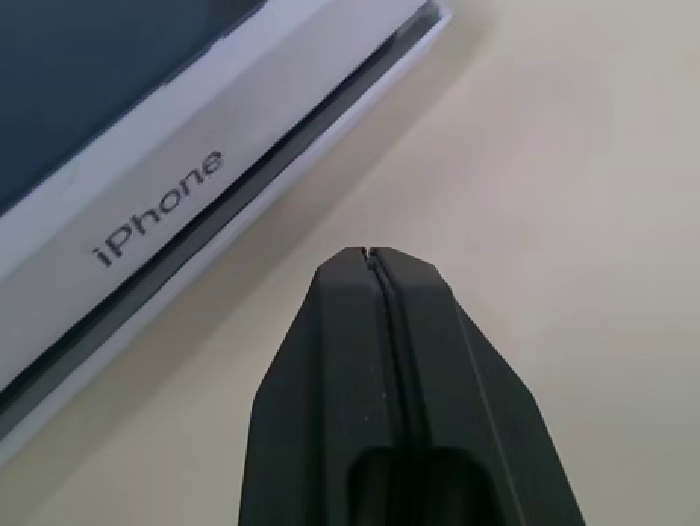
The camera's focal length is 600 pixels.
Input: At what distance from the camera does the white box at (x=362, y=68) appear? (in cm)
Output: ~14.3 centimeters
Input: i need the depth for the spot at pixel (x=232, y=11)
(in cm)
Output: ~10.7 centimeters
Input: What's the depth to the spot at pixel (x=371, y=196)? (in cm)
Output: ~13.7 centimeters
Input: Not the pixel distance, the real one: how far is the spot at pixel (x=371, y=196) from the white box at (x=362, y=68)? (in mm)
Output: ~32 millimeters
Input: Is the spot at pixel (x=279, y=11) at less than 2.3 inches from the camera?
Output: nope
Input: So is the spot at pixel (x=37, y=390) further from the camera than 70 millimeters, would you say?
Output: yep
